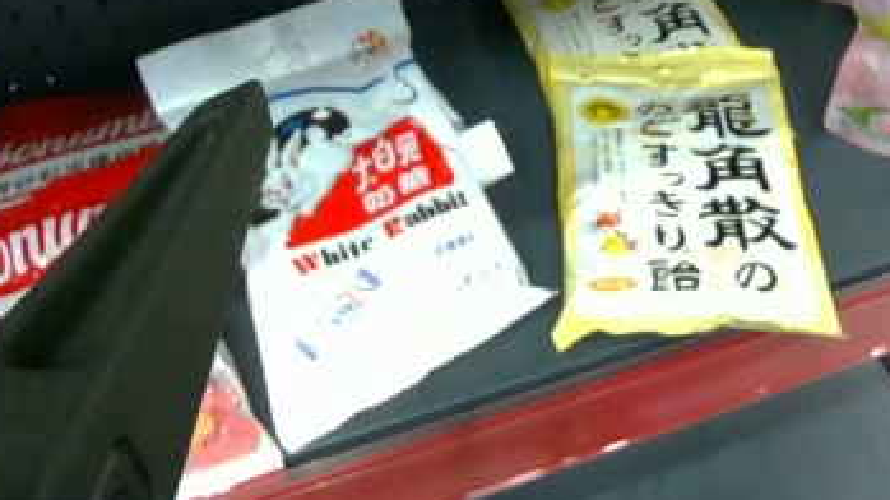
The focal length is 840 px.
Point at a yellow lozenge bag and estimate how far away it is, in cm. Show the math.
Pixel: (692, 248)
Edge pixels: (560, 202), (801, 190)
Apparent size = sqrt((801 - 560)**2 + (202 - 190)**2) = 241 px
Real size ~ 12.3 cm
Depth = focal length * real size / apparent size = 840 * 12.3 / 241 = 42.9 cm
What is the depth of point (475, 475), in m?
0.38
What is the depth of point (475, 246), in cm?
39.4
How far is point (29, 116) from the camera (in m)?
0.48
